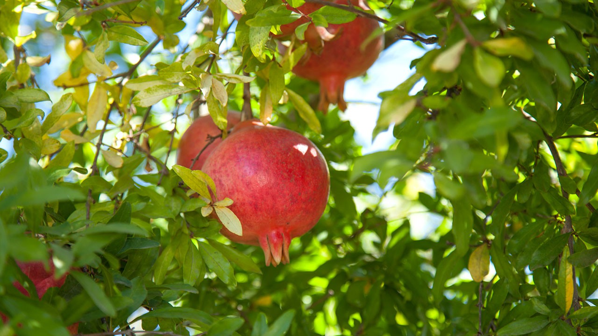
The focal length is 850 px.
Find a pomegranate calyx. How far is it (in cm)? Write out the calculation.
Location: (275, 247)
Edges: (275, 228), (275, 267)
Span in pixels = 267 - 228 = 39 px
Physical span ≈ 2.7 cm
Distance = focal length × physical span / span in pixels = 850 × 2.7 / 39 = 58.8 cm
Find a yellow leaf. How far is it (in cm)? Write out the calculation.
Location: (97, 106)
Edges: (91, 129), (102, 85)
Span in pixels = √((102 - 91)² + (129 - 85)²) = 45 px
Physical span ≈ 3.7 cm
Distance = focal length × physical span / span in pixels = 850 × 3.7 / 45 = 69.9 cm
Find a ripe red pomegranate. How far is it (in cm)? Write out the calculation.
Location: (270, 185)
Edges: (247, 120), (288, 261)
Span in pixels = √((288 - 247)² + (261 - 120)²) = 147 px
Physical span ≈ 10.0 cm
Distance = focal length × physical span / span in pixels = 850 × 10.0 / 147 = 57.8 cm
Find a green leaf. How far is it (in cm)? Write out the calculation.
Location: (179, 314)
Edges: (131, 321), (213, 318)
Span in pixels = √((213 - 131)² + (321 - 318)²) = 82 px
Physical span ≈ 5.2 cm
Distance = focal length × physical span / span in pixels = 850 × 5.2 / 82 = 53.9 cm
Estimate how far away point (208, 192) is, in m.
0.586
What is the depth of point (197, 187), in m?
0.582
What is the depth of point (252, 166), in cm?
57.1
